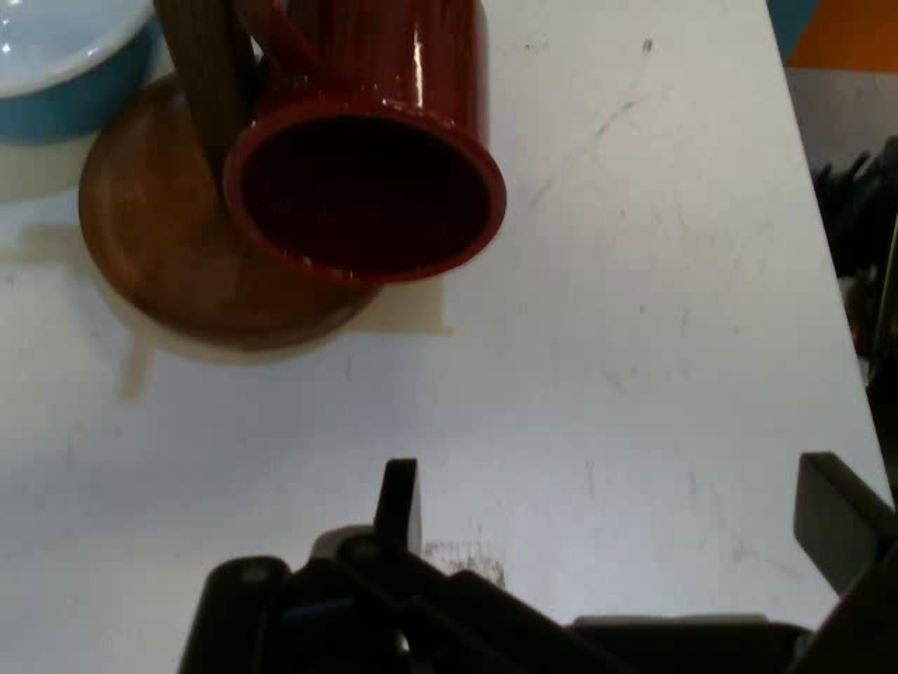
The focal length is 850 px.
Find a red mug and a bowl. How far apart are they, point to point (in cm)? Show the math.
Red mug: at (362, 176), depth ≈ 36.2 cm
Bowl: at (76, 56), depth ≈ 34.3 cm
Gap in the image plane ≈ 12.1 cm
Depth gap = 36.2 - 34.3 = 1.9 cm
Straight-line distance = √(gap in the image plane² + depth gap²) = √(12.1² + 1.9²) = 12.2 cm
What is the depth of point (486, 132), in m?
0.299
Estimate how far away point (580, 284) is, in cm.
39.2
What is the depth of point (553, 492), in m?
0.352
